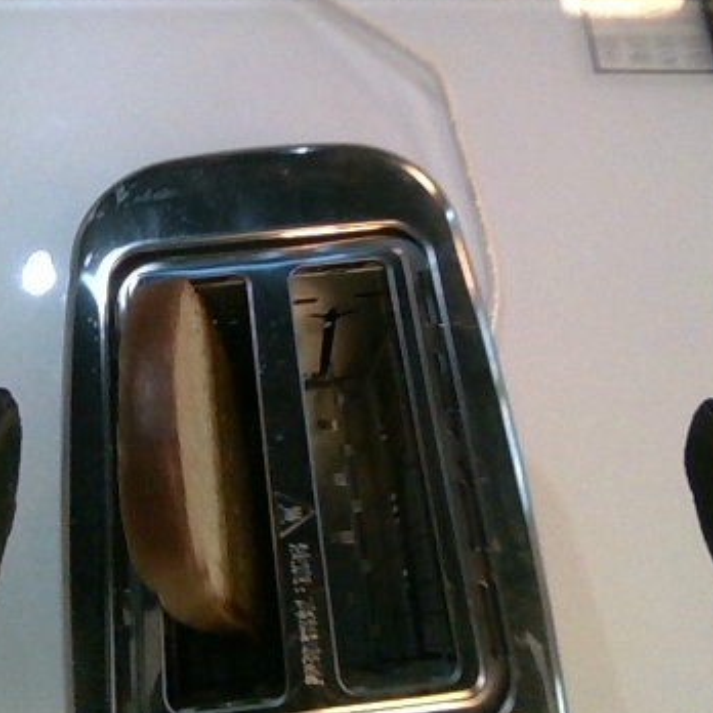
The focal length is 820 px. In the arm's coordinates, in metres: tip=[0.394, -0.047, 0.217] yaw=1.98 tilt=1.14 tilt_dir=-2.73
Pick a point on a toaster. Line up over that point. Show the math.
Toaster: pixel (296, 203)
Spot straight below the gripper: (305, 655)
Offset right in the image ≈ -0.004 m
Offset up in the image ≈ 0.153 m
Image right, in the arm's axes = (cos(yaw), sin(yaw)) = (cos(1.98), sin(1.98)) = (-0.398, 0.917)
Image up, in the arm's axes = (-sin(yaw), cos(yaw)) = (-0.917, -0.398)
Move = offset right × image right + offset up × image up = -0.004 × (-0.398, 0.917) + 0.153 × (-0.917, -0.398) = (-0.139, -0.065) m
New position = tip + move = (0.394, -0.047) + (-0.139, -0.065) = (0.255, -0.112) m
Length of the move = √((-0.139)² + (-0.065)²) = 0.153 m
Lined up already (within 0.02 m)? 0.153 ≥ 0.02, so no
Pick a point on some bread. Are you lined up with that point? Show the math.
Bread: pixel (179, 447)
Spot straight below the gripper: (305, 655)
Offset right in the image ≈ -0.035 m
Offset up in the image ≈ 0.038 m
Image right, in the arm's axes = (cos(yaw), sin(yaw)) = (cos(1.98), sin(1.98)) = (-0.398, 0.917)
Image up, in the arm's axes = (-sin(yaw), cos(yaw)) = (-0.917, -0.398)
Move = offset right × image right + offset up × image up = -0.035 × (-0.398, 0.917) + 0.038 × (-0.917, -0.398) = (-0.021, -0.047) m
New position = tip + move = (0.394, -0.047) + (-0.021, -0.047) = (0.373, -0.094) m
Length of the move = √((-0.021)² + (-0.047)²) = 0.051 m
Lined up (within 0.02 m)? 0.051 ≥ 0.02, so no
